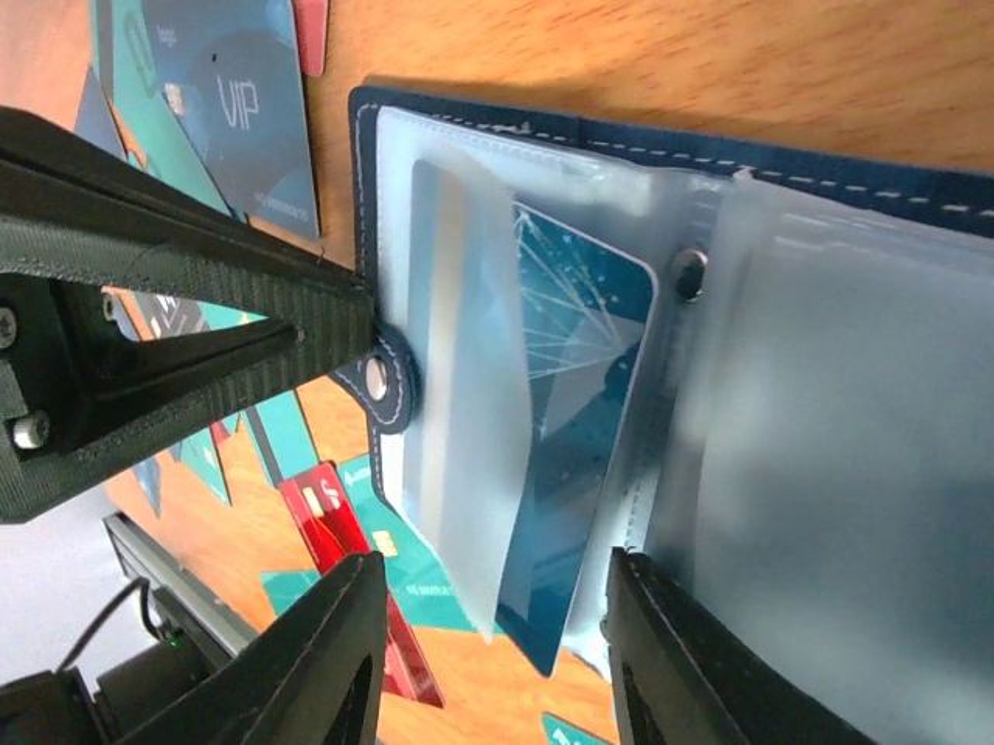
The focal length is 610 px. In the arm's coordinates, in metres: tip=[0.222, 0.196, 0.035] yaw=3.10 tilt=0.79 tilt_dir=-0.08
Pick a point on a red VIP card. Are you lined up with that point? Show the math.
Red VIP card: at (316, 497)
Where the gripper would land if lowered straight down: (546, 548)
Offset right in the picture ≈ -0.112 m
Offset up in the picture ≈ -0.055 m (measured in the arm's xy plane; from this camera angle, the point appears above the landing spot)
Picture right, in the arm's axes = (cos(yaw), sin(yaw)) = (cos(3.10), sin(3.10)) = (-0.999, 0.042)
Picture up, in the arm's axes = (-sin(yaw), cos(yaw)) = (-0.042, -0.999)
Move = offset right * picture right + offset up * picture up = -0.112 * (-0.999, 0.042) + (-0.055) * (-0.042, -0.999) = (0.114, 0.050) m
New position = tip + move = (0.222, 0.196) + (0.114, 0.050) = (0.336, 0.246) m
Distance to move = sqrt(0.114^2 + 0.050^2) = 0.124 m
Lined up (within 0.02 m)? 0.124 >= 0.02, so no
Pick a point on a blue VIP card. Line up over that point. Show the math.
Blue VIP card: at (225, 58)
Where the gripper would land if lowered straight down: (546, 548)
Offset right in the picture ≈ -0.117 m
Offset up in the picture ≈ 0.078 m
Picture right, in the arm's axes = (cos(yaw), sin(yaw)) = (cos(3.10), sin(3.10)) = (-0.999, 0.042)
Picture up, in the arm's axes = (-sin(yaw), cos(yaw)) = (-0.042, -0.999)
Move = offset right * picture right + offset up * picture up = -0.117 * (-0.999, 0.042) + 0.078 * (-0.042, -0.999) = (0.114, -0.083) m
New position = tip + move = (0.222, 0.196) + (0.114, -0.083) = (0.336, 0.113) m
Distance to move = sqrt(0.114^2 + (-0.083)^2) = 0.141 m
Lined up already (within 0.02 m)? 0.141 >= 0.02, so no
